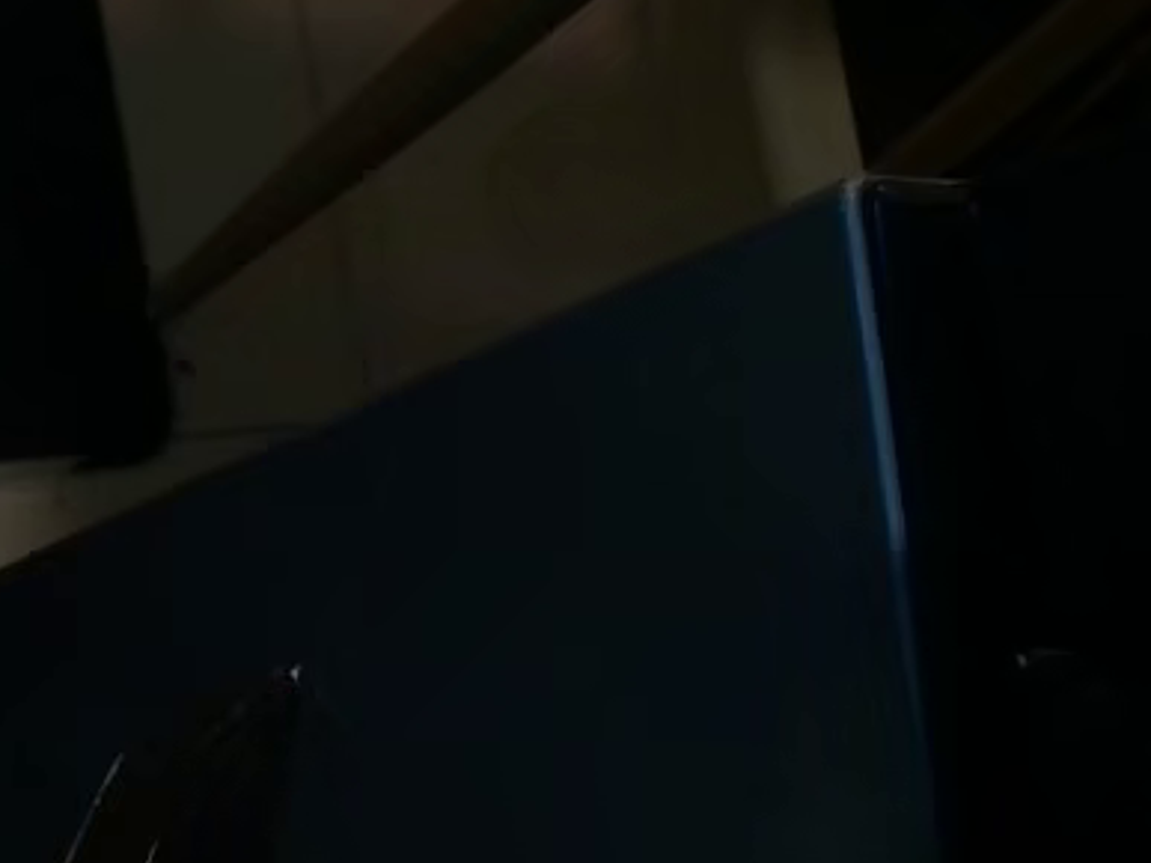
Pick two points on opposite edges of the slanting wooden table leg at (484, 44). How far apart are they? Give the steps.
Real size: about 4.3 cm
Opposite edges: (454, 6), (504, 69)
Size in the image = sqrt((504 - 454)^2 + (69 - 6)^2) = 80 px
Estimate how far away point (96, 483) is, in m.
0.915
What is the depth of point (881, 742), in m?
0.162
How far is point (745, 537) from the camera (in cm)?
18.9
